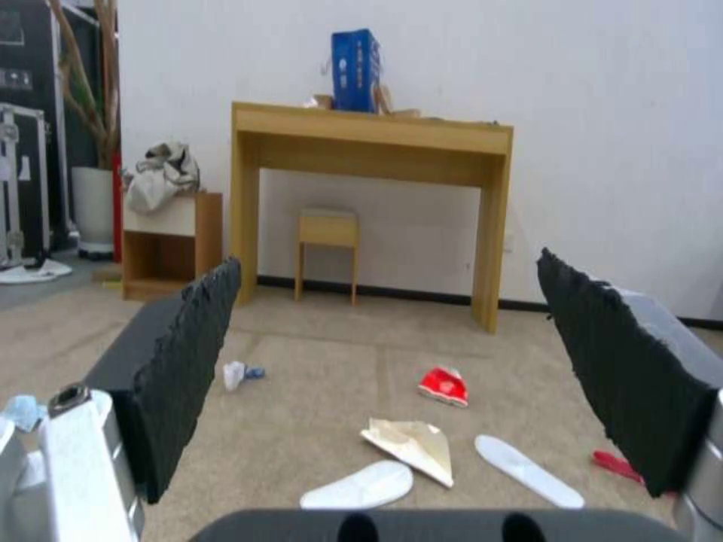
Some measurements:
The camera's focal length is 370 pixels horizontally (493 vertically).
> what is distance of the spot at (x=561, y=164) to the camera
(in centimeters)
It's 217.6 cm away.
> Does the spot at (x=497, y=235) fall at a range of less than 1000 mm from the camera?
no
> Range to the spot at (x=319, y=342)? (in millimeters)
1578 mm, roughly.
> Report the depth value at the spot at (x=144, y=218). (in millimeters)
It's 1792 mm away.
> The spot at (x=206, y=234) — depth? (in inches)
About 75.9 in.
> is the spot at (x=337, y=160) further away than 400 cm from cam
no
